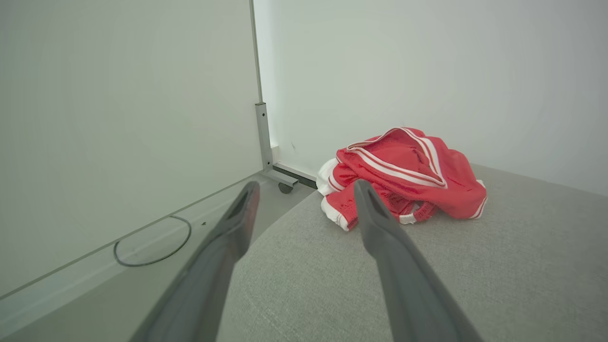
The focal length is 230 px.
- distance camera the spot at pixel (113, 248)
Use centimetres. Return JSON.
- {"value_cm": 71.6}
- Please report the distance between the lens and the spot at pixel (228, 242). Use centimetres. Return JSON.
- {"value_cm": 7.7}
- From where this photo was taken, how far away is the spot at pixel (553, 223), in centimetres? Return JSON.
- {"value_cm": 29.5}
- What's the depth to the spot at pixel (497, 172), in centimetres? Return JSON.
- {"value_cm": 43.4}
- I want the depth gap: how far behind the spot at pixel (422, 209) is the spot at pixel (394, 59), in centimetres? Return JSON.
- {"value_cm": 36.1}
- The spot at pixel (423, 127) is how far from the camera, in centimetres? Return JSON.
- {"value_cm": 67.4}
